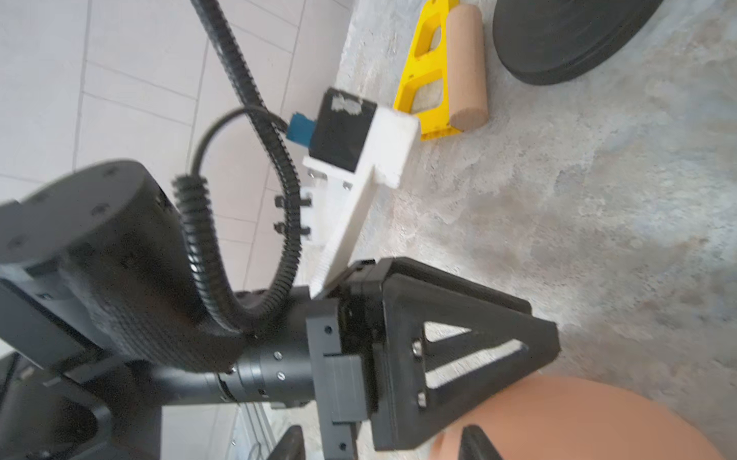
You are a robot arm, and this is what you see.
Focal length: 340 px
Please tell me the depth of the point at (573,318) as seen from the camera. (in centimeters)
20.4 cm
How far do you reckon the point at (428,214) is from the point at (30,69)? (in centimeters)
52.7 cm
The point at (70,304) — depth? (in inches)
5.3 in
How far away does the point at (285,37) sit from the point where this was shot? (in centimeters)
57.4 cm
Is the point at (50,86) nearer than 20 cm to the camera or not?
Nope
